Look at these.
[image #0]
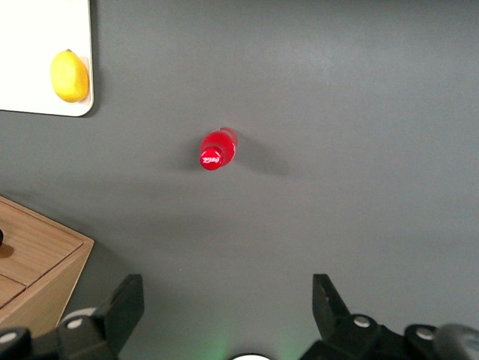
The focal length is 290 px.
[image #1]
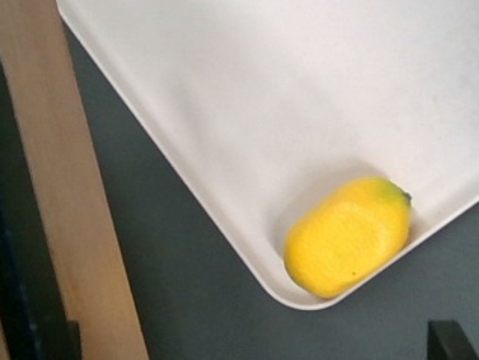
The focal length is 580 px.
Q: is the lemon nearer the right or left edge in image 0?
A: left
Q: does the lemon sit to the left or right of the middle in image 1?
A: right
